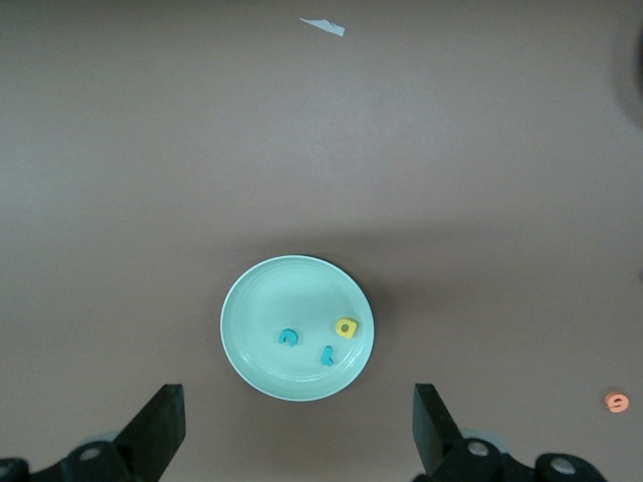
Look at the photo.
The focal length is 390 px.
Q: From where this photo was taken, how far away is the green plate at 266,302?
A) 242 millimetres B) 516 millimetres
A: B
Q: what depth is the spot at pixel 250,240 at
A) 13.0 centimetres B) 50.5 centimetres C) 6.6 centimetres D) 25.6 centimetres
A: B
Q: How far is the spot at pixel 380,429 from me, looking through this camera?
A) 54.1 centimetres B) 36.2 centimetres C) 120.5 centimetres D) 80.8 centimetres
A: A
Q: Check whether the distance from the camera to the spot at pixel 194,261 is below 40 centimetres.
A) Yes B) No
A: B
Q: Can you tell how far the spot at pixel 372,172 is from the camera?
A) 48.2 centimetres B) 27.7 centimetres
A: A
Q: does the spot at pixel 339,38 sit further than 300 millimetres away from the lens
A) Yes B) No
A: A
